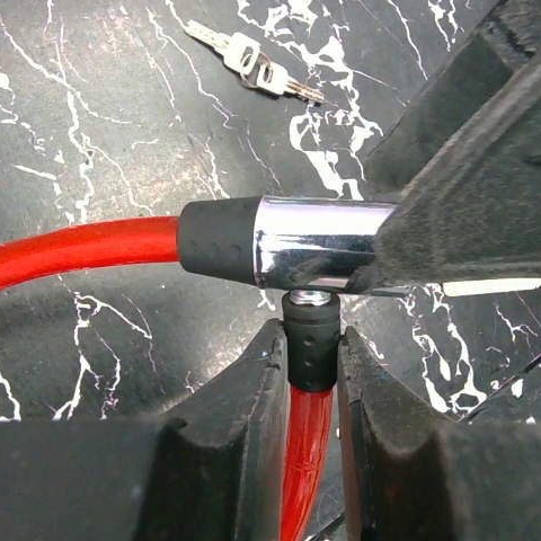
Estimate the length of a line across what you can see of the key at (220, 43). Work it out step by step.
True size: about 4.1 cm
Endpoints: (185, 26), (256, 61)
Apparent size = sqrt((256 - 185)^2 + (61 - 26)^2) = 79 px
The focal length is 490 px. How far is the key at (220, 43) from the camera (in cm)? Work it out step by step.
Distance from the camera = focal length * true size / apparent size = 490 * 4.1 / 79 = 25.4 cm
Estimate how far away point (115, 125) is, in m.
0.243
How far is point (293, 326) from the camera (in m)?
0.127
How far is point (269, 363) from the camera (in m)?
0.104
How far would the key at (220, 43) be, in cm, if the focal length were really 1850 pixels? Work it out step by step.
Distance from the camera = focal length * true size / apparent size = 1850 * 4.1 / 79 = 96.0 cm
